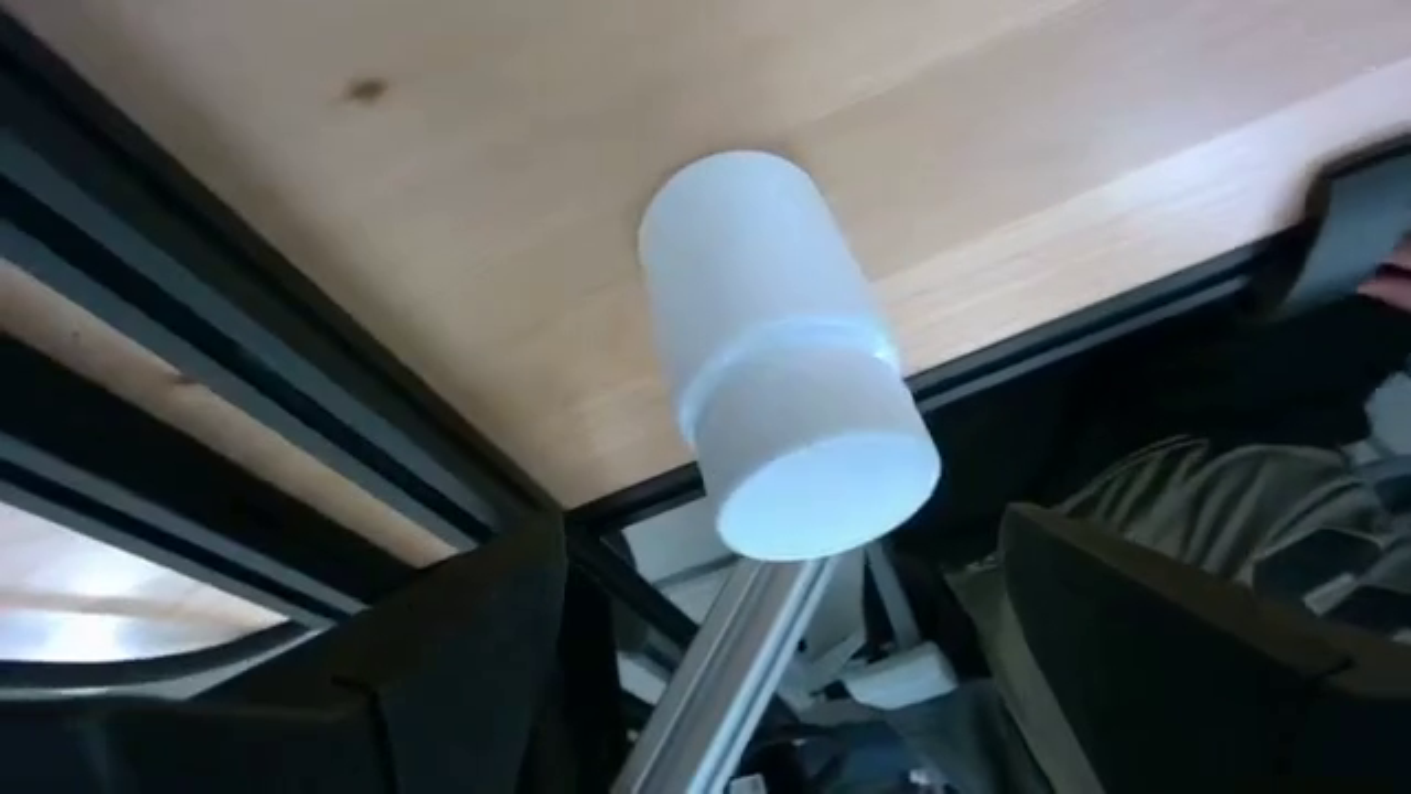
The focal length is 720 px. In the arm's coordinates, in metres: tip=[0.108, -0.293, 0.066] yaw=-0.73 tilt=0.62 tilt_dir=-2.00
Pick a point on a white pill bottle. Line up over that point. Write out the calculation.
White pill bottle: at (772, 331)
Spot straight below the gripper: (766, 491)
Error right in the image: about 0.006 m
Error up in the image: about 0.011 m
Image right, in the arm's axes = (cos(yaw), sin(yaw)) = (cos(-0.73), sin(-0.73)) = (0.745, -0.667)
Image up, in the arm's axes = (-sin(yaw), cos(yaw)) = (0.667, 0.745)
Move = error right * image right + error up * image up = 0.006 * (0.745, -0.667) + 0.011 * (0.667, 0.745) = (0.012, 0.004) m
Goal = tip + move = (0.108, -0.293) + (0.012, 0.004) = (0.120, -0.289) m
Distance to move = sqrt(0.012^2 + 0.004^2) = 0.013 m
Already lined up (within 0.02 m)? 0.013 < 0.02, so yes
